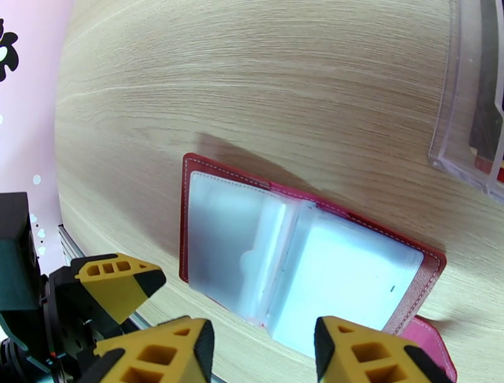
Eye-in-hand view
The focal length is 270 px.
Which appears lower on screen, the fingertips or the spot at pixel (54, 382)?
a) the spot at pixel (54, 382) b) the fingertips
a)
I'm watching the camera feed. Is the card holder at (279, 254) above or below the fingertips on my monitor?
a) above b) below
a)
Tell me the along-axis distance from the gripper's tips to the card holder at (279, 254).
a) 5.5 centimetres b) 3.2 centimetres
a)
